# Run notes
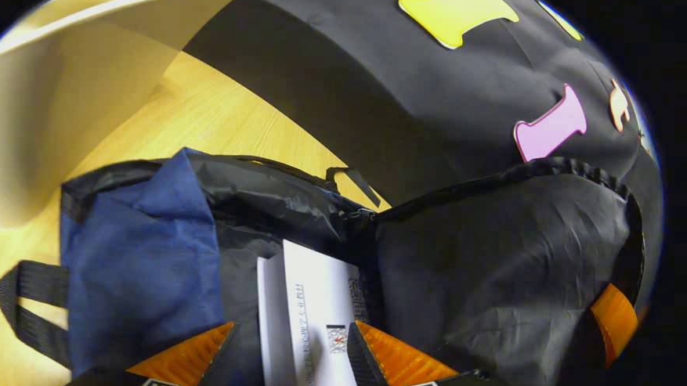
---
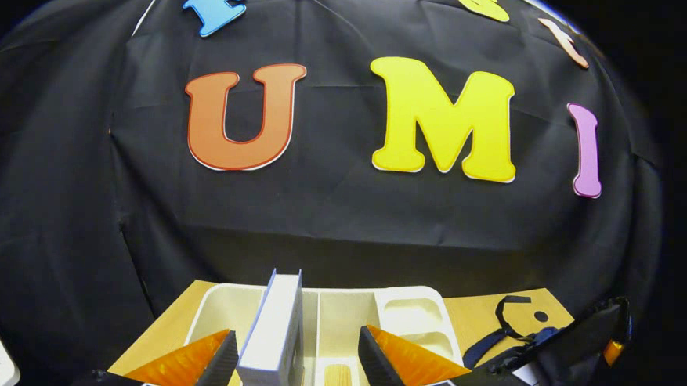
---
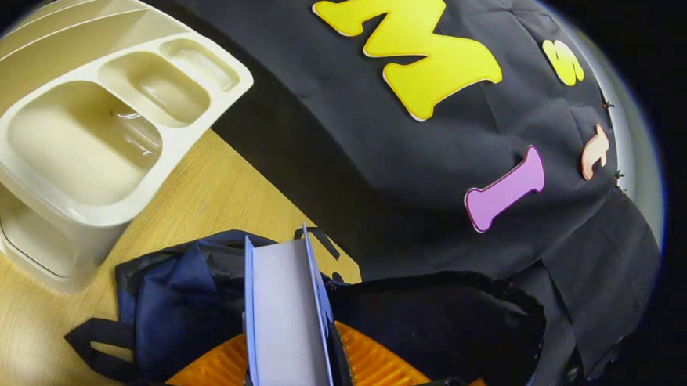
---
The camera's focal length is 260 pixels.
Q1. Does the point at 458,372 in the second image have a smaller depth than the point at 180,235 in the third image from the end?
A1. Yep

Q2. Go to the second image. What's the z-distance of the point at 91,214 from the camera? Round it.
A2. Around 39 cm

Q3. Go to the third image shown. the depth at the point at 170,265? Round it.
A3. Around 16 cm

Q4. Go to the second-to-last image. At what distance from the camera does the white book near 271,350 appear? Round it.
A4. Around 14 cm

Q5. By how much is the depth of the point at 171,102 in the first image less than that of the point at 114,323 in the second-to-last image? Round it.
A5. 18 cm

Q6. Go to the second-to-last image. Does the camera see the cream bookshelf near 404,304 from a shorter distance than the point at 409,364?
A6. Nope

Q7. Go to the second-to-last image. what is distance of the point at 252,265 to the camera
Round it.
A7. Around 54 cm

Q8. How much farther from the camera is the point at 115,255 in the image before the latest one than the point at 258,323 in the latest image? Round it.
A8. 36 cm

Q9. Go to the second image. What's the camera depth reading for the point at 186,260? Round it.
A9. Around 55 cm

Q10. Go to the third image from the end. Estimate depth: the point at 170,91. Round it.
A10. Around 23 cm

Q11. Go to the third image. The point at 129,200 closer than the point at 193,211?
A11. Yep

